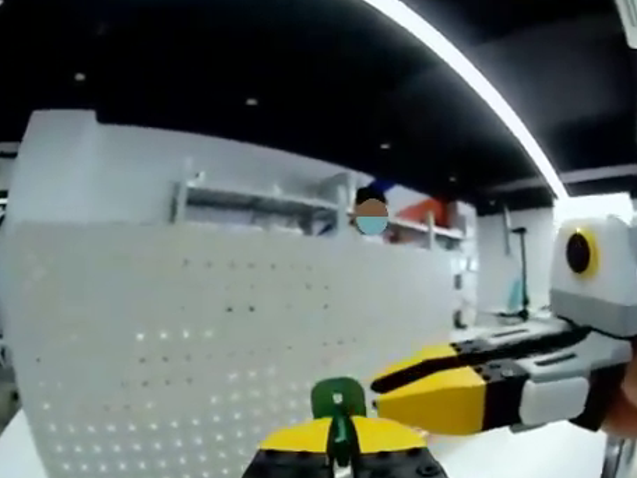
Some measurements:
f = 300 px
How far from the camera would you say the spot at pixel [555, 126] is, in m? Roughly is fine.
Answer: Around 2.65 m
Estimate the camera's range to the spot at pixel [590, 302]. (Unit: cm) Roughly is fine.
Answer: Around 11 cm
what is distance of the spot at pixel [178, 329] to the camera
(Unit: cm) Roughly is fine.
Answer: Around 28 cm
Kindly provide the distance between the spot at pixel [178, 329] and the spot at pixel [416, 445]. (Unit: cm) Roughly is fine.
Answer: Around 28 cm
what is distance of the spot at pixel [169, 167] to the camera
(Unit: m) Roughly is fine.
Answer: Around 2.54 m
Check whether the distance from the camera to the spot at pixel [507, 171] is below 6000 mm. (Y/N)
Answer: Y
